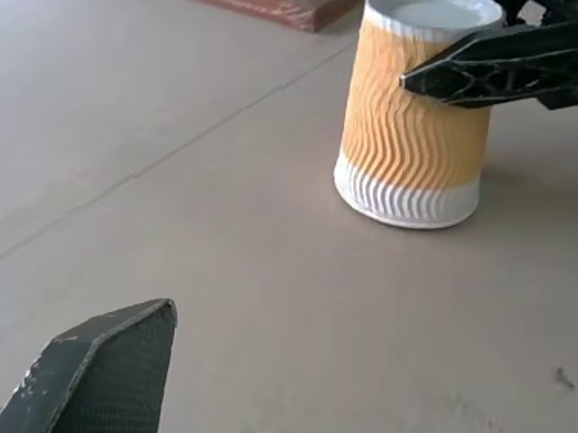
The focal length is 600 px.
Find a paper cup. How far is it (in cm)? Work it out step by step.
Location: (410, 161)
Opposite edges: (348, 96), (488, 115)
Apparent size = sqrt((488 - 348)^2 + (115 - 96)^2) = 141 px
Real size ≈ 6.1 cm
Distance = focal length * real size / apparent size = 600 * 6.1 / 141 = 26.0 cm
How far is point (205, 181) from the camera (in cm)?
29.6
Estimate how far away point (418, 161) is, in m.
0.259
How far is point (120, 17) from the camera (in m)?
0.445
